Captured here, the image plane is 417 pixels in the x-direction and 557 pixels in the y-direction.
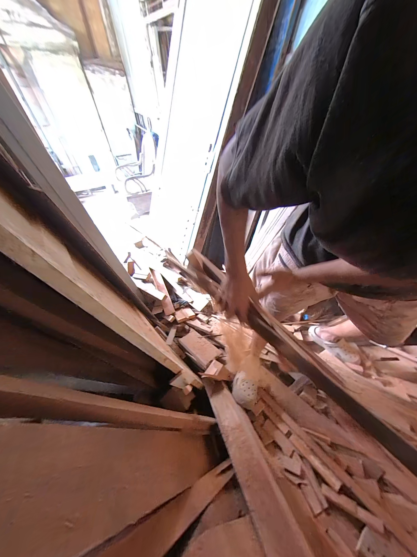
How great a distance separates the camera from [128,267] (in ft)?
5.49

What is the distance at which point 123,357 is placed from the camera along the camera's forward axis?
688mm

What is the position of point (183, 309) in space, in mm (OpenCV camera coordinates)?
(-199, 249, 1457)

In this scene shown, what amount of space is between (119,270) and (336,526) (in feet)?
5.51

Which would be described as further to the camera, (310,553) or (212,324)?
(212,324)

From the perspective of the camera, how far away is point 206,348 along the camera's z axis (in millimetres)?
1125

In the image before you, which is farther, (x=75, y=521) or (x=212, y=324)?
(x=212, y=324)

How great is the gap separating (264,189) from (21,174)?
1101 mm

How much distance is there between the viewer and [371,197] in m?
0.22

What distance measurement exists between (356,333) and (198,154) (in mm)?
1456

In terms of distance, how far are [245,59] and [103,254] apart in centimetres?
141.9

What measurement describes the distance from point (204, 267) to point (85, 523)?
509 mm

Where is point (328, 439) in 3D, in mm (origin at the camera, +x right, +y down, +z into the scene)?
(546, 731, 819)

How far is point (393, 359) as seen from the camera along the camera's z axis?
1.05m

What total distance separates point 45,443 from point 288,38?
64.85 inches

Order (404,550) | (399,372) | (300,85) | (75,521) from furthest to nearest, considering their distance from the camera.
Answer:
(399,372), (404,550), (75,521), (300,85)

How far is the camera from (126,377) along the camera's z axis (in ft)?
2.23

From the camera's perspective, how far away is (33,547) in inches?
7.15

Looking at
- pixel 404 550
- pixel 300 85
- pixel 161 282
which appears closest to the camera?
pixel 300 85

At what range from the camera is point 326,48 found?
14.5 cm

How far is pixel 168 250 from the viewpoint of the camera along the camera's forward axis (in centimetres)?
182.9

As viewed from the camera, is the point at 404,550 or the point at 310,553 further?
the point at 404,550

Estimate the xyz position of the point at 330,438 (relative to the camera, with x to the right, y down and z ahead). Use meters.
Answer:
(0.559, 0.730, 0.824)
